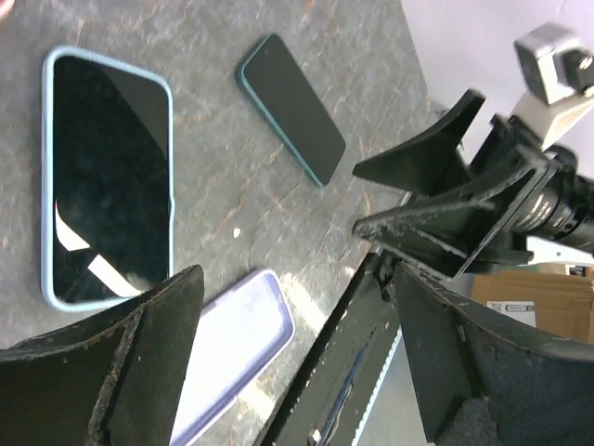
If the gripper moves 4 centimetres in the direction it points, is it still short of the phone at column 108, row 206, or not?
Answer:
Yes.
Work out how far the gripper fingertips are from the light blue case at column 60, row 51. (in centimeters)
Answer:
18.6 centimetres.
Sideways move to line up with the phone at column 108, row 206, please. (in centimeters)
Answer:
11.6 centimetres left.
